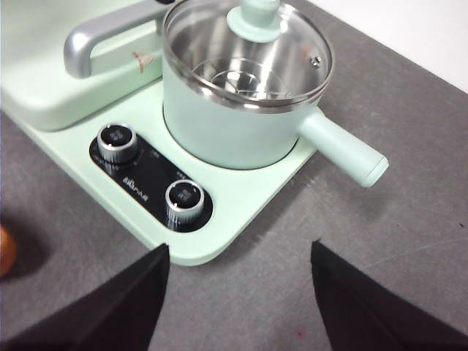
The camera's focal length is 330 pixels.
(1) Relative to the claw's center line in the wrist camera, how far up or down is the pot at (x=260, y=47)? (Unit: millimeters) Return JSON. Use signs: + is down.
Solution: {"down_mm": -71}
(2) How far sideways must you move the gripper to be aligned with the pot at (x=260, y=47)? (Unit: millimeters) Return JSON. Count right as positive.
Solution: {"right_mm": 19}
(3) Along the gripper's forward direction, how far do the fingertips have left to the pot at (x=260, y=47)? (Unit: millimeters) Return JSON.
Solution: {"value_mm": 225}
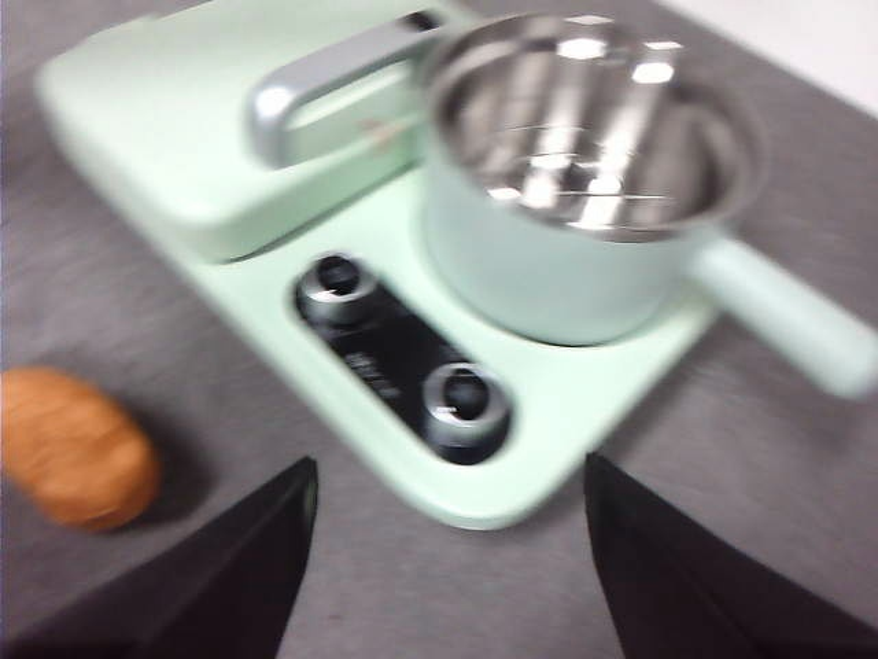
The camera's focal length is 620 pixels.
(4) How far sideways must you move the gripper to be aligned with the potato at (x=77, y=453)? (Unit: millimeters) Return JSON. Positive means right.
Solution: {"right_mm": -161}
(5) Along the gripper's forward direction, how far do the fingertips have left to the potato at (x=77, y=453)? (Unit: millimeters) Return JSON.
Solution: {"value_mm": 126}
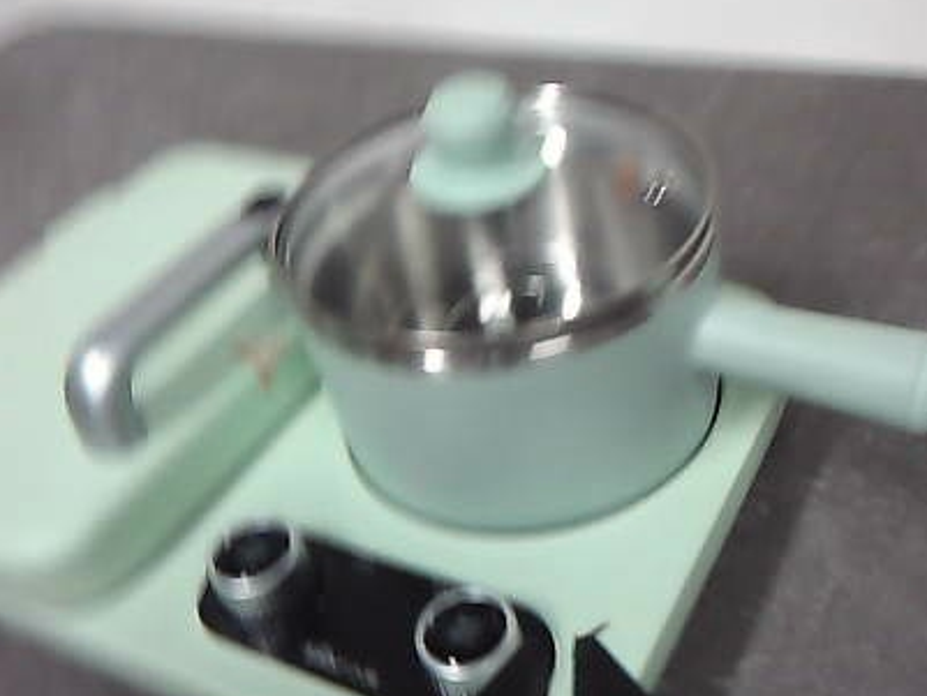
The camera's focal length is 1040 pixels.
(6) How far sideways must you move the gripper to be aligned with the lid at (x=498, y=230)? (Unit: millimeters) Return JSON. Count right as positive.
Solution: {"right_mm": -19}
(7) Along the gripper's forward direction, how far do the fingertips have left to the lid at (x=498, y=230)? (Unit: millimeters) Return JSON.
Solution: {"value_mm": 240}
